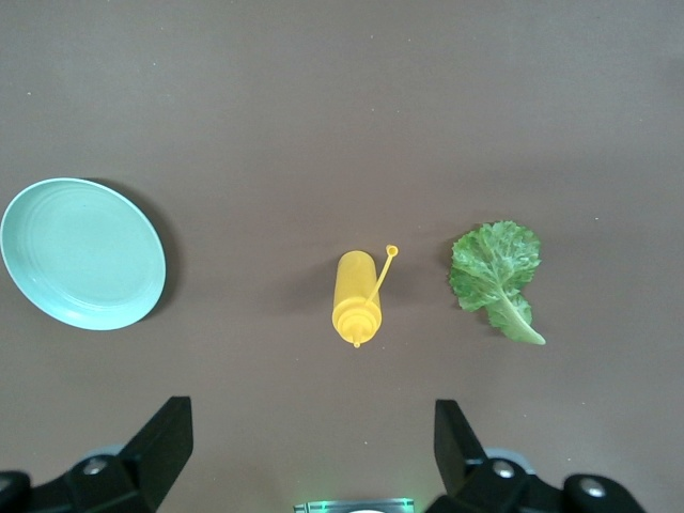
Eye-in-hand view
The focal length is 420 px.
In the wrist camera view, aligning the jaws with the lettuce leaf at pixel (497, 261) takes a move of 19.9 cm right and 1.7 cm up.
The side of the gripper that the yellow squeeze bottle at pixel (357, 314) is on is the right.
Along the tool axis, the yellow squeeze bottle at pixel (357, 314) sits beyond the tool tip by 21.8 cm.
